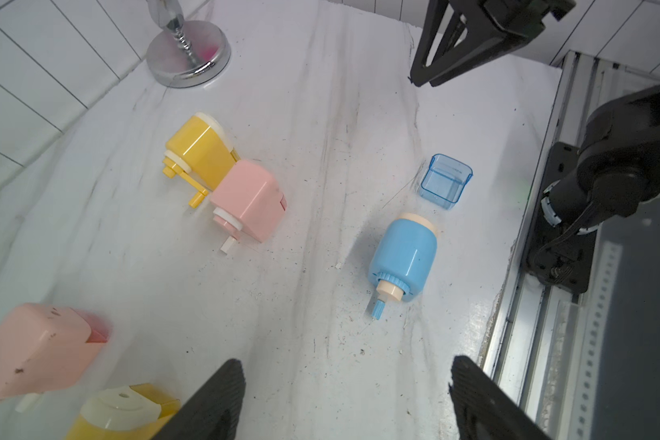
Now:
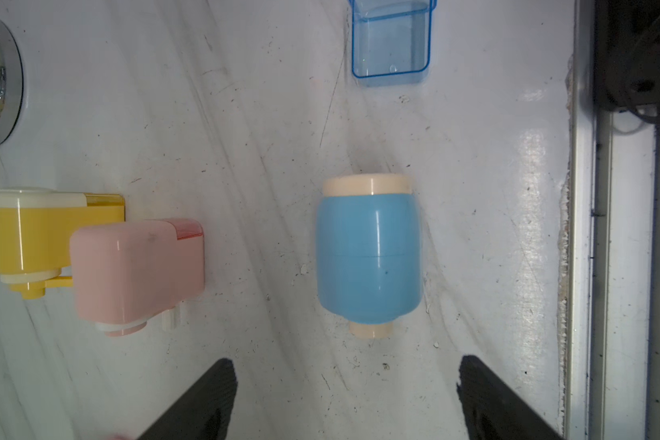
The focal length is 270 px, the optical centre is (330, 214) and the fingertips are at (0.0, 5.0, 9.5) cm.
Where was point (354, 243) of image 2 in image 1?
[405, 240]
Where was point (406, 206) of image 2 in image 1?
[434, 244]
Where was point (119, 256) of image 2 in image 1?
[263, 186]
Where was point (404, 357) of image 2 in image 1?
[377, 351]
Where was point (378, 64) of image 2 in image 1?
[430, 190]
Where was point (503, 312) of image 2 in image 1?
[447, 349]
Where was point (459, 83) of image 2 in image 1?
[465, 221]
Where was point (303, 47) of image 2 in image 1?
[397, 161]
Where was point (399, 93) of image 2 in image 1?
[434, 208]
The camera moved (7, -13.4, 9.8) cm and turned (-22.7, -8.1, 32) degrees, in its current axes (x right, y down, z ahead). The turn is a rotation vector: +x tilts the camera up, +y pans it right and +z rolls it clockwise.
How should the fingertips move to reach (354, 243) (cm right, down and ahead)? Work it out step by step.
Match in image 1: (405, 240)
Lens distortion: small
With the camera's turn undone = (405, 240) rotated by (22.7, 8.1, -32) degrees = (425, 72)
Shift in y = 72 - 243 = -171 px
Pixels from centre = 72 - 214 = -142 px
Depth = (focal length × move down - pixels from centre × move ahead) / shift = (270 × (-13.4) - (-142) × 9.8) / (-171) = (-3618 - (-1391.6)) / (-171) = -2226.4 / (-171) = 13.0 cm
Right of the camera = (x - centre x) × depth / focal length = (354 - 330) × 13.0 / 270 = 1.2 cm
Down from the camera = (y - centre y) × depth / focal length = (243 - 214) × 13.0 / 270 = 1.4 cm
From the fingertips = (right, down, depth) - fingertips = (1.2, 1.4, 13.0) - (0.0, 5.0, 9.5) = (1.2, -3.6, 3.5) cm
Between the fingers? no
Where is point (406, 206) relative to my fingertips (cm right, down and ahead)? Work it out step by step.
Match in image 1: (434, 244)
Lens distortion: small
With the camera's turn undone = (434, 244) rotated by (22.7, 8.1, -32) degrees = (458, 56)
Shift in y = 56 - 206 = -150 px
Pixels from centre = 56 - 214 = -158 px
Depth = (focal length × move down - pixels from centre × move ahead) / shift = (270 × (-13.4) - (-158) × 9.8) / (-150) = (-3618 - (-1548.4)) / (-150) = -2069.6 / (-150) = 13.8 cm
Right of the camera = (x - centre x) × depth / focal length = (406 - 330) × 13.8 / 270 = 3.9 cm
Down from the camera = (y - centre y) × depth / focal length = (206 - 214) × 13.8 / 270 = -0.4 cm
From the fingertips = (right, down, depth) - fingertips = (3.9, -0.4, 13.8) - (0.0, 5.0, 9.5) = (3.9, -5.4, 4.3) cm
Between the fingers? no
